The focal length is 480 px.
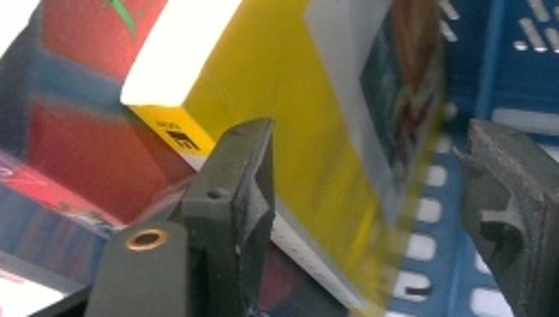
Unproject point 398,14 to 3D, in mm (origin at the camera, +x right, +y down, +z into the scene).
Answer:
(46, -56, 177)

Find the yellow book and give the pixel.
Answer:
(324, 79)

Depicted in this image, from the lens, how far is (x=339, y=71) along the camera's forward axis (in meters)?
0.140

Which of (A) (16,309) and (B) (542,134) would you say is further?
(A) (16,309)

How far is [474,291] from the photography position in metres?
0.258

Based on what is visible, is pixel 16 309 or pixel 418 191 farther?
pixel 16 309

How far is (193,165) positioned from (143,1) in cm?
3.0

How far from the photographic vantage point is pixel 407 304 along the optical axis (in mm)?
267

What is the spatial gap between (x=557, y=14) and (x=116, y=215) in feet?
0.800

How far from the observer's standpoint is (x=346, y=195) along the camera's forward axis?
169 mm

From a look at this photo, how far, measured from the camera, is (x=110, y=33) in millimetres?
78

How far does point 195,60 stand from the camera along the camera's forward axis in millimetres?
84

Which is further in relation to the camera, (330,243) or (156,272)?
(330,243)

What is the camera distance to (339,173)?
0.522 feet

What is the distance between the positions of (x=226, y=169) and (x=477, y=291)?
0.753 ft

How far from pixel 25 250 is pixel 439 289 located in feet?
0.668

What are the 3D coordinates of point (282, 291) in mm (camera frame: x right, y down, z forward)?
(2, 48, 176)

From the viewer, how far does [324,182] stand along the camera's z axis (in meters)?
0.149
